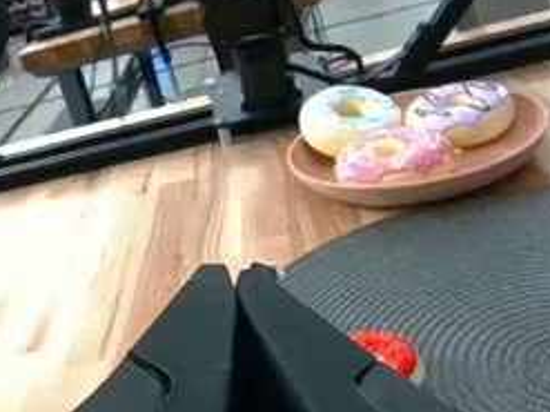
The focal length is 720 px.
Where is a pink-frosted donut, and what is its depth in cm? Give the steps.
Pixel: (399, 152)
Edge pixels: (337, 155), (450, 155)
Size in pixels = 450 − 337 = 113 px
Real size ≈ 8.2 cm
Distance from the camera = focal length × real size ÷ size in pixels = 720 × 8.2 ÷ 113 = 52.2 cm
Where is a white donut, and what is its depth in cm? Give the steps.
Pixel: (344, 110)
Edge pixels: (303, 136), (384, 94)
Size in pixels = √((384 − 303)² + (136 − 94)²) = 91 px
Real size ≈ 8.2 cm
Distance from the camera = focal length × real size ÷ size in pixels = 720 × 8.2 ÷ 91 = 64.9 cm
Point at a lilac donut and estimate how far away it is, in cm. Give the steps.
Pixel: (464, 110)
Edge pixels: (408, 113), (513, 113)
Size in pixels = 513 − 408 = 105 px
Real size ≈ 7.6 cm
Distance from the camera = focal length × real size ÷ size in pixels = 720 × 7.6 ÷ 105 = 52.1 cm
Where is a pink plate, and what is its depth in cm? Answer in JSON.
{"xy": [488, 163], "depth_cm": 48.4}
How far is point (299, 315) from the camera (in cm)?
8.4
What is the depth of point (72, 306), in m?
0.526
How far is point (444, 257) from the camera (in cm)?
44.1
